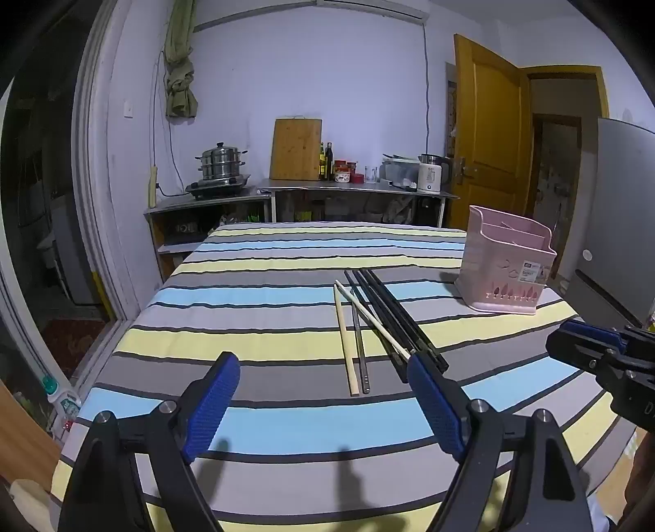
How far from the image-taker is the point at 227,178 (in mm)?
1226

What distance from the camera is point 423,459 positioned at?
148 mm

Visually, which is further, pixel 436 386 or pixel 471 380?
pixel 471 380

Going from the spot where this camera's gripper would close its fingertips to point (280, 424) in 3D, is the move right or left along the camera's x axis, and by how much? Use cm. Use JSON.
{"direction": "left", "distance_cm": 3.5}

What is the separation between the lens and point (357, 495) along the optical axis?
0.417ft

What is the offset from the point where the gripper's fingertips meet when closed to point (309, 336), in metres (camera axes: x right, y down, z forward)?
(-0.016, 0.021, 0.148)

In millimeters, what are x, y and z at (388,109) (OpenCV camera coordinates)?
(459, -1260, 1423)

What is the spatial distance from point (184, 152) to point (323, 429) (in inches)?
73.90

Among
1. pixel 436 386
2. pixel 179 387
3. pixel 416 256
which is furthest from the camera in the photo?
pixel 416 256

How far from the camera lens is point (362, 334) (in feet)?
0.929

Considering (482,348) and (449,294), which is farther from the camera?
(449,294)

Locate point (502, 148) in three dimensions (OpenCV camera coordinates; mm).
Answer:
(1291, -997, 1271)

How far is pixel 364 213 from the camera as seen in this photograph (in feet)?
5.529

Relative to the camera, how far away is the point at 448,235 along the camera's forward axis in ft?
2.123

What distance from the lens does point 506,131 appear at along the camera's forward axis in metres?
1.202

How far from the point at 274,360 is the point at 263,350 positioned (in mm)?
20

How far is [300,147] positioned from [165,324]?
60.03 inches

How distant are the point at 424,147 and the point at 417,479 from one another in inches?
78.72

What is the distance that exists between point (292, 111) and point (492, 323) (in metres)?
1.695

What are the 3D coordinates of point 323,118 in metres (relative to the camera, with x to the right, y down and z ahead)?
(-0.003, -1.134, 1.429)

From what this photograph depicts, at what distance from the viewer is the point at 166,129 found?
114.6 centimetres

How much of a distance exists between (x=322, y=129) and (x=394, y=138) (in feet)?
1.715

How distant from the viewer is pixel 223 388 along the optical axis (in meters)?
0.089

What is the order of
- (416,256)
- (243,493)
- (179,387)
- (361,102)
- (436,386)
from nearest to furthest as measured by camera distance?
(436,386) → (243,493) → (179,387) → (416,256) → (361,102)

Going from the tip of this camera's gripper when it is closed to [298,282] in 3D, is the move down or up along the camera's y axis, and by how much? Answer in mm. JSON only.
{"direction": "up", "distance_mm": 41}

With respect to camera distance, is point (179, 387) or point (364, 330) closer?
point (179, 387)

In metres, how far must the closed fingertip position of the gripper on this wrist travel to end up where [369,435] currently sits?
0.100
